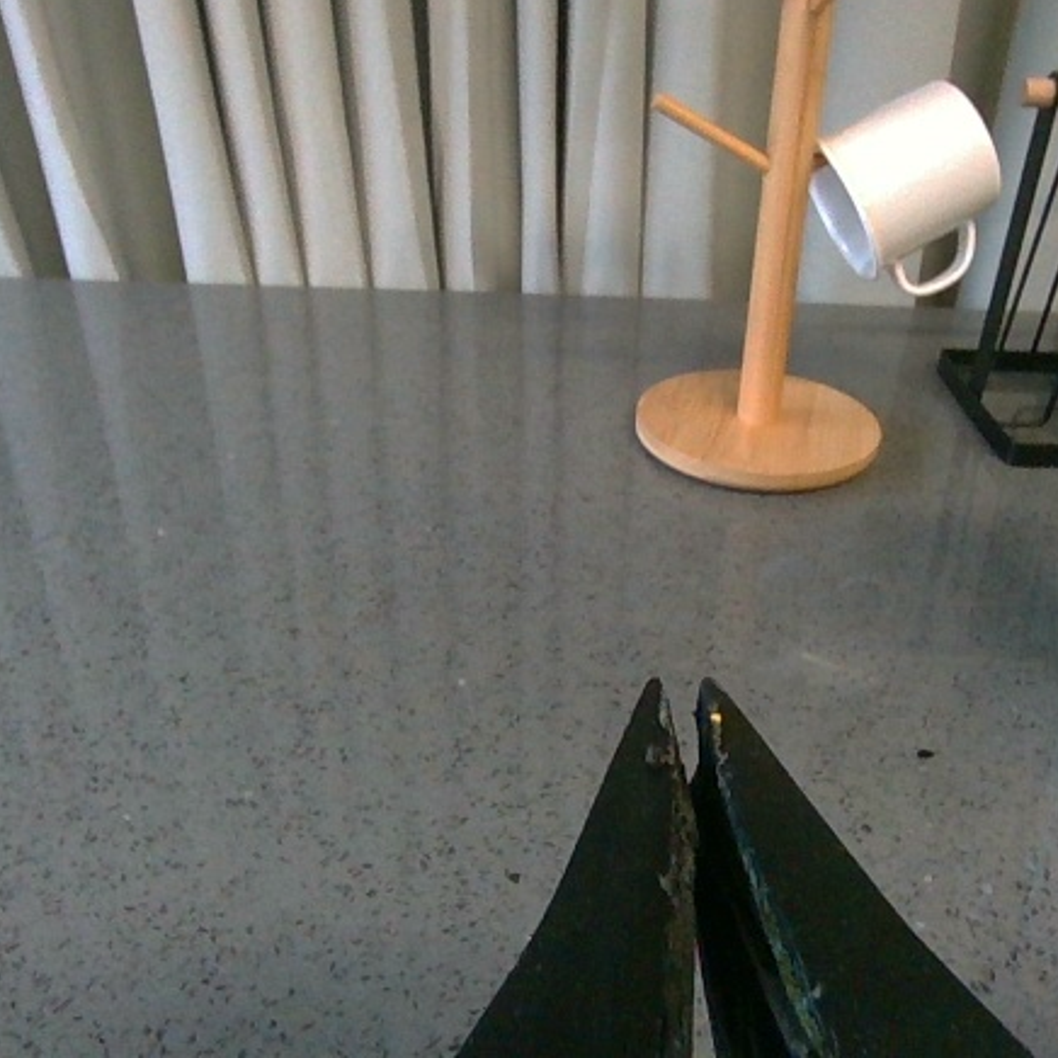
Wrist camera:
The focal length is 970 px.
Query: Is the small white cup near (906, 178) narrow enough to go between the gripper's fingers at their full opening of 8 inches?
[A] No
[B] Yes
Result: [B] Yes
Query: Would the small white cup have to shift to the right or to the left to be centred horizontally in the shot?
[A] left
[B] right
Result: [A] left
